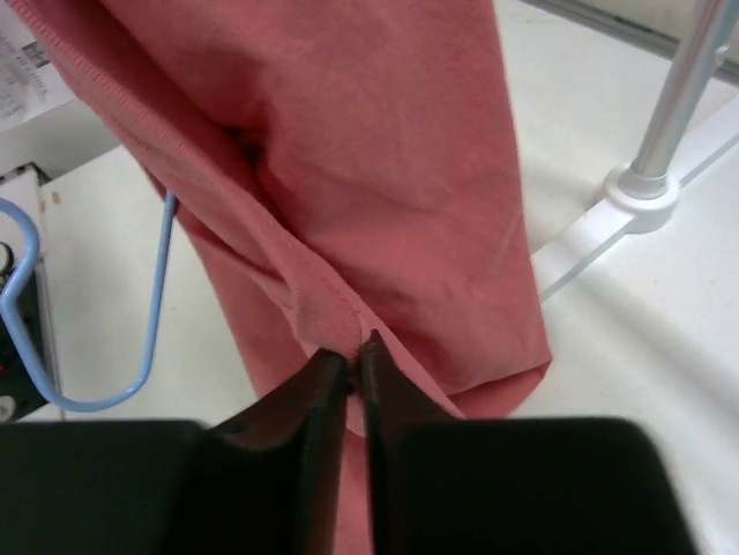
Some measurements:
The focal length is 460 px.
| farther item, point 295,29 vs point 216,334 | point 216,334 |
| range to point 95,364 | 41.3 cm |
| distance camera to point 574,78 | 50.9 cm |
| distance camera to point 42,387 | 38.6 cm |
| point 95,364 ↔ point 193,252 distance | 13.8 cm |
